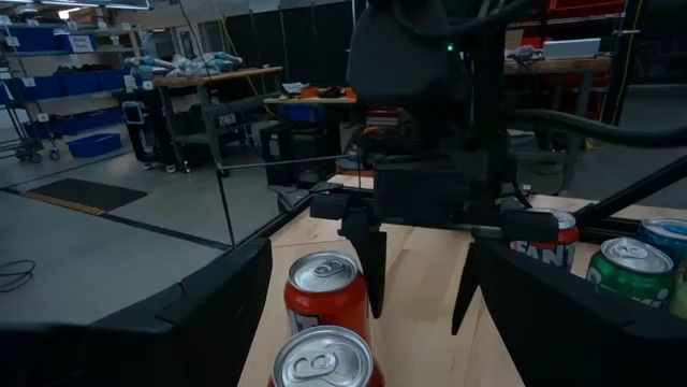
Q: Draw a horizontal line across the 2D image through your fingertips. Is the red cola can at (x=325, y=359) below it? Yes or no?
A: Yes
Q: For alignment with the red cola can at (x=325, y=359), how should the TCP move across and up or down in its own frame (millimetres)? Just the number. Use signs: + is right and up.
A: [-21, -93]
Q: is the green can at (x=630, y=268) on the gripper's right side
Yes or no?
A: Yes
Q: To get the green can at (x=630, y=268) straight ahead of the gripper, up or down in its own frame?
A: down
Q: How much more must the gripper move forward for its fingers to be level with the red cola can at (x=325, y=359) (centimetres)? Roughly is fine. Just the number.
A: 5
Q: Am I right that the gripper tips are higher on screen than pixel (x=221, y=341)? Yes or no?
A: Yes
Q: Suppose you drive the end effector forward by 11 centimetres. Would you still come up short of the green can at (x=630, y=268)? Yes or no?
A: Yes
